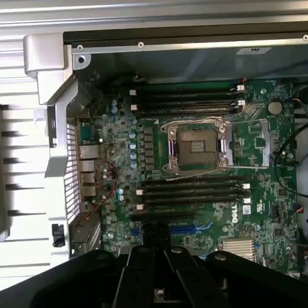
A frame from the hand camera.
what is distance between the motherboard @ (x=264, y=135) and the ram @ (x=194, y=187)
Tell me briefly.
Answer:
Between the motherboard @ (x=264, y=135) and the ram @ (x=194, y=187), the distance is 115 mm.
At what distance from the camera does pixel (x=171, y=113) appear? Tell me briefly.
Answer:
The range from the camera to pixel (x=171, y=113) is 361 mm.
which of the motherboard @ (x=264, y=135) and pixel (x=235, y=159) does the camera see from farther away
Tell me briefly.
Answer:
Out of the motherboard @ (x=264, y=135) and pixel (x=235, y=159), the one further from the camera is pixel (x=235, y=159).
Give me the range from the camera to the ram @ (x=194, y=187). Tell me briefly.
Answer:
In this image, the depth of the ram @ (x=194, y=187) is roughly 363 mm.
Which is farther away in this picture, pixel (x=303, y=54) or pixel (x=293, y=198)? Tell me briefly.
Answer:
Of pixel (x=303, y=54) and pixel (x=293, y=198), the more distant from the viewpoint is pixel (x=293, y=198).
